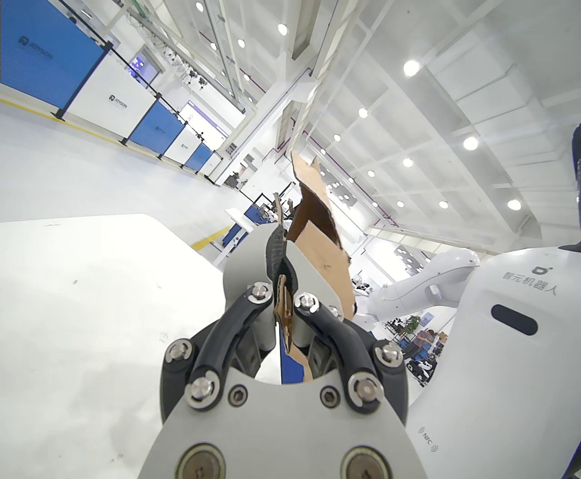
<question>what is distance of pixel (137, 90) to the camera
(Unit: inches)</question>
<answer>Approximately 126.7 in.</answer>
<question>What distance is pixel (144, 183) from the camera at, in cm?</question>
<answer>The camera is 309.5 cm from pixel (144, 183).</answer>
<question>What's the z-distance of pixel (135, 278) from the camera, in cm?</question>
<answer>Around 44.2 cm.</answer>
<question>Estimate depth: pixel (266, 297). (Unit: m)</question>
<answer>That's 0.091 m.</answer>
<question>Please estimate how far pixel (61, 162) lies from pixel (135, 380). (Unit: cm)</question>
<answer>About 263.2 cm apart.</answer>
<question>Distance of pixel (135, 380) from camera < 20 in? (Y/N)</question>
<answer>Y</answer>
